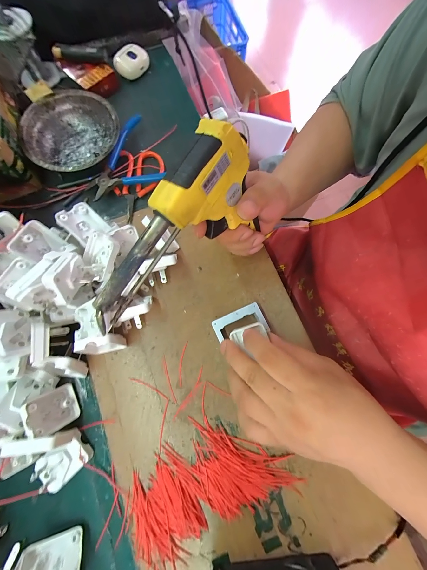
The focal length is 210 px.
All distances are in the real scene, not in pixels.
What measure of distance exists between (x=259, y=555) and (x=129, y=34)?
2.466ft

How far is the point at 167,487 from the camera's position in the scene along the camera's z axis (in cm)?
22.6

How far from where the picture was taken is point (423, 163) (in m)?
0.187

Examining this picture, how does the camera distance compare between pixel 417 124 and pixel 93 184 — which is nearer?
pixel 417 124

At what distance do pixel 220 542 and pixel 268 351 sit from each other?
212 millimetres

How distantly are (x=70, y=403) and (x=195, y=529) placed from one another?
0.183 m

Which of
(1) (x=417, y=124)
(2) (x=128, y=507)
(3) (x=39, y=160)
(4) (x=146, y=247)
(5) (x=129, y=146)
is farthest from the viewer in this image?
(5) (x=129, y=146)

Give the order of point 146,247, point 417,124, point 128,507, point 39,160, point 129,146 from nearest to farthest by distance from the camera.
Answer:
point 146,247 → point 417,124 → point 128,507 → point 39,160 → point 129,146

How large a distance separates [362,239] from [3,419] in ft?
1.375

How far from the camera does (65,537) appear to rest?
211 millimetres

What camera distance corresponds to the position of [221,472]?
22.7 cm

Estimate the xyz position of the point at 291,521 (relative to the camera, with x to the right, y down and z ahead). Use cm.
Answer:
(8.1, 24.6, 22.3)

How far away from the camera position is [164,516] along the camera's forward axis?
21.9 cm

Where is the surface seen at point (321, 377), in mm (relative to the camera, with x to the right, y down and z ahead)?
(86, 74, 170)

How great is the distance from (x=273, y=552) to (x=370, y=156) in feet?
1.544

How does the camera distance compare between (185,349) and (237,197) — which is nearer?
(237,197)

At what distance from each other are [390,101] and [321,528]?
0.457 meters

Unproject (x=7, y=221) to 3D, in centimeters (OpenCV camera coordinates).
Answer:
(-21.3, -6.6, 22.1)

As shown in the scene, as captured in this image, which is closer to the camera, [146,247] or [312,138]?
[146,247]

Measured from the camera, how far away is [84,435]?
0.241 metres

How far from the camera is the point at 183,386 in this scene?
9.94 inches

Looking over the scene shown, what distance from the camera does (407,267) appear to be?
20.2 centimetres

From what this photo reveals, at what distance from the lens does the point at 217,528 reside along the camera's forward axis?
0.219 m
